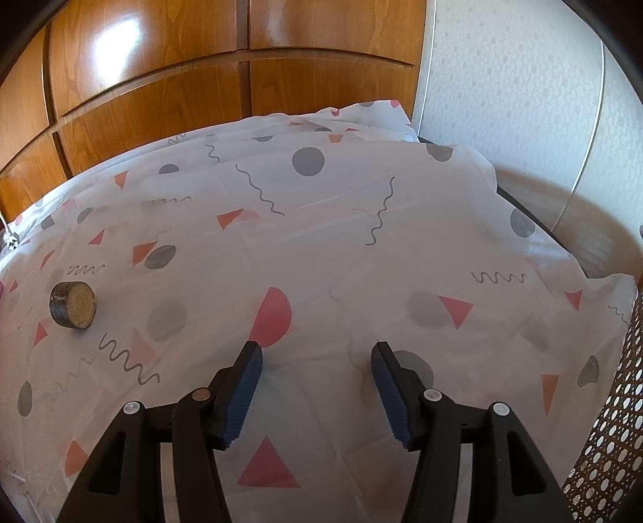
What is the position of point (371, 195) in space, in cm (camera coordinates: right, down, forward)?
(5.2, -8.0, 21.8)

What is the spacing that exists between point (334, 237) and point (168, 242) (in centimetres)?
14.1

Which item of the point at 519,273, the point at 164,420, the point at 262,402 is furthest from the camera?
the point at 519,273

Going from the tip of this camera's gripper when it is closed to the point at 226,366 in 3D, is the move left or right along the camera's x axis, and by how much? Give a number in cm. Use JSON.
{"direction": "left", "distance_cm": 4.8}

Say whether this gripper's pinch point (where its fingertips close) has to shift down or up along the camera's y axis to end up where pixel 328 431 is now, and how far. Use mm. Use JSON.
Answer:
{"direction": "down", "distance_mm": 32}

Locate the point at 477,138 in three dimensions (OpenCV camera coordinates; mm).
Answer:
(321, -282, 353)

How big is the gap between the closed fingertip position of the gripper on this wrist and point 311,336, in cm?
0.8

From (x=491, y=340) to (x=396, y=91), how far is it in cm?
55.0

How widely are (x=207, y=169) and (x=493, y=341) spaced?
1.078ft

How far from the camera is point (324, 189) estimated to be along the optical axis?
22.2 centimetres

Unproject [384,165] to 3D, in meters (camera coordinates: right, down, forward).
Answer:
(0.067, -0.111, 0.215)

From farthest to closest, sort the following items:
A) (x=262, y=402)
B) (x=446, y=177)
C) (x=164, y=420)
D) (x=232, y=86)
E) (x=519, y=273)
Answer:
(x=232, y=86), (x=446, y=177), (x=519, y=273), (x=262, y=402), (x=164, y=420)

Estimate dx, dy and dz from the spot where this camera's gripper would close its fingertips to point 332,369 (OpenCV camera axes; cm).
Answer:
(0.7, 0.8, -1.0)

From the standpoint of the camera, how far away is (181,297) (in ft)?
0.482

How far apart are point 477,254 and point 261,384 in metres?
0.197

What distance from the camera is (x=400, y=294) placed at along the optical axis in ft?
0.501

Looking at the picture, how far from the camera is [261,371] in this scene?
11.4 centimetres

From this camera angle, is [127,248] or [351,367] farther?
[127,248]

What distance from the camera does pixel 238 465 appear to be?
8.4 cm

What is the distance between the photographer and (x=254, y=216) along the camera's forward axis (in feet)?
0.675

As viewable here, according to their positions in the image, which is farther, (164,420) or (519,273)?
(519,273)

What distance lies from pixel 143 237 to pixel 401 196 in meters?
0.249

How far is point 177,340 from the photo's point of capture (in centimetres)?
12.6

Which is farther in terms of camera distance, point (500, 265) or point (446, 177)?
point (446, 177)

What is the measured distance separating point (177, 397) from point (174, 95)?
1.491ft

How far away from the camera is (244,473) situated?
81mm

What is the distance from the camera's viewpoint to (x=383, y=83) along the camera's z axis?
0.394 metres
